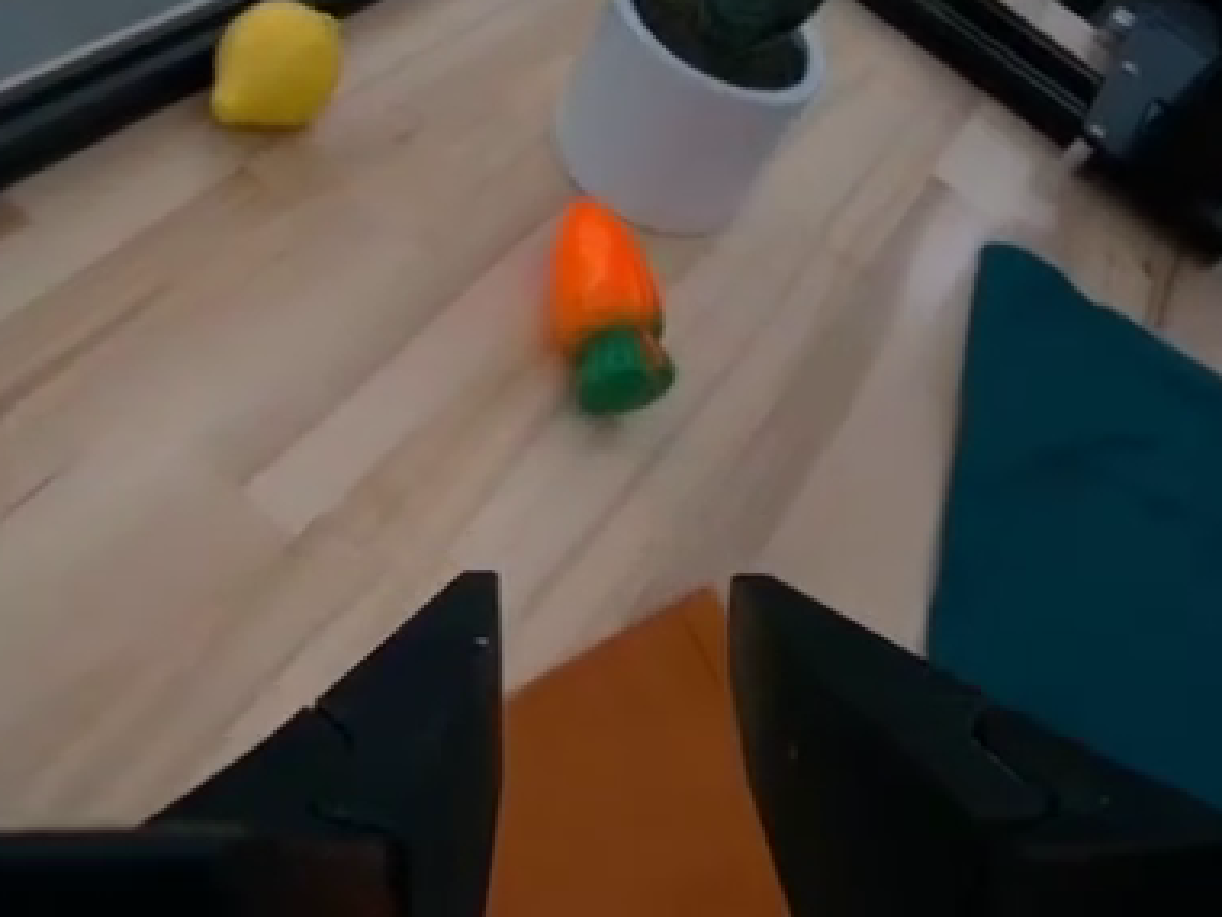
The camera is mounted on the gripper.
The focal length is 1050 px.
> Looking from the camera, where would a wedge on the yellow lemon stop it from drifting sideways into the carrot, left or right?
right
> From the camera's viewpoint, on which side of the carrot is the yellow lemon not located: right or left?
right
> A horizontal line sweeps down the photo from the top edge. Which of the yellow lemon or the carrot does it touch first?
the yellow lemon
